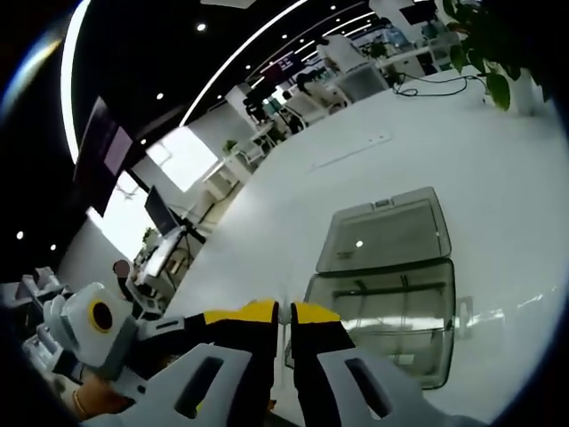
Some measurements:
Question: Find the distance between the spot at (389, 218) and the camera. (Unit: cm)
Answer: 22.1 cm

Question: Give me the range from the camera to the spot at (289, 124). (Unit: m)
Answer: 3.590 m

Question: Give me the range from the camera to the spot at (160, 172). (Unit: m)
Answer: 4.086 m

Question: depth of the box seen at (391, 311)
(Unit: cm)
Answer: 16.1 cm

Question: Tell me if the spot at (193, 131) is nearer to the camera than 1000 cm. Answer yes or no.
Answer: yes

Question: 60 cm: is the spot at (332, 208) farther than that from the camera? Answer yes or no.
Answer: no

